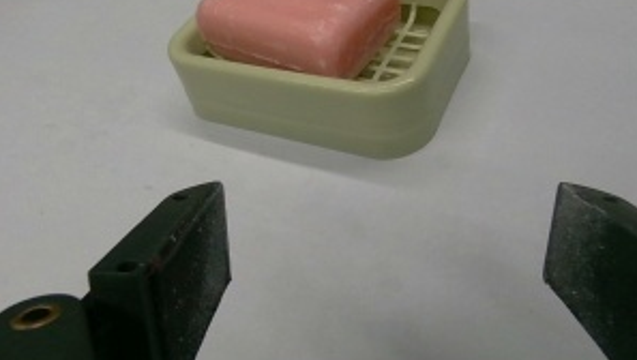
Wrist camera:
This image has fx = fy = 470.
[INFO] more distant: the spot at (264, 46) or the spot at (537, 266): The spot at (264, 46)
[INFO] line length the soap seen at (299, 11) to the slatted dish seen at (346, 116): 4.6 cm
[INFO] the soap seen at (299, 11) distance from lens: 18.4 cm
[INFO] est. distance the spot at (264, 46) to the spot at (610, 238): 14.8 cm
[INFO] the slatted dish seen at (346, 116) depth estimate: 17.7 cm
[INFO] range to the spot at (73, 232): 20.0 cm
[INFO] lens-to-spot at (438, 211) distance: 16.6 cm
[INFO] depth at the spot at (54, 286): 18.4 cm
